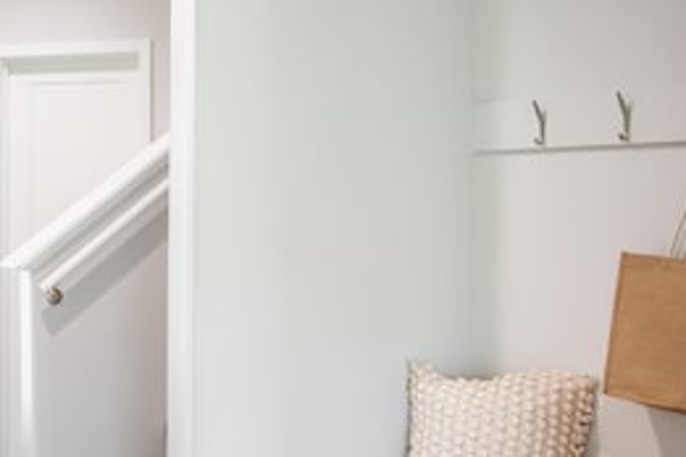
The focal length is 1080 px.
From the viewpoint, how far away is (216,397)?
104 inches

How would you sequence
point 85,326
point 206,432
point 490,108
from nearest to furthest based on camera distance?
point 206,432 < point 490,108 < point 85,326

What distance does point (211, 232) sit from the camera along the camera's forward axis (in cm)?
264

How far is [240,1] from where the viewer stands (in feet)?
8.77

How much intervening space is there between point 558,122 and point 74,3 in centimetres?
287

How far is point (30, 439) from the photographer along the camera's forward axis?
11.6ft

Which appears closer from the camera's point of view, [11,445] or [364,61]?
[364,61]

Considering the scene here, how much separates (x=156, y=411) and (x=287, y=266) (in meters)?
1.26

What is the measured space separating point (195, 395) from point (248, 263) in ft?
1.15

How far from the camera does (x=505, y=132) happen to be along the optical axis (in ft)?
10.0

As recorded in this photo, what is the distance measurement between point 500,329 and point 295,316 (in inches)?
25.0

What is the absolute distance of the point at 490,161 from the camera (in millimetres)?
3117

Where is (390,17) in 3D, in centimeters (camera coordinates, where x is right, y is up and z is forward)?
(12, 57, 297)

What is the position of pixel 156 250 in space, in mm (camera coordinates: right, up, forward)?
(-682, -82, 3908)

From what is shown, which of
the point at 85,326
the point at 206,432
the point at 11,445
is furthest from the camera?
the point at 11,445

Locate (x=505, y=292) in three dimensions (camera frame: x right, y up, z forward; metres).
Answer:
(0.44, -0.18, 3.09)

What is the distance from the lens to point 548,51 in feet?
9.69

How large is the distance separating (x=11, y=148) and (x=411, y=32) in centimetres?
274

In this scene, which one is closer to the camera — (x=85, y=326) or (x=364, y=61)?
(x=364, y=61)

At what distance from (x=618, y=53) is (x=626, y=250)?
0.49 meters

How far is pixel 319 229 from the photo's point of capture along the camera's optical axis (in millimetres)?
2832

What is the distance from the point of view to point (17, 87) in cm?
509

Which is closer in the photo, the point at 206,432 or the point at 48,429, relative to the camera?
the point at 206,432
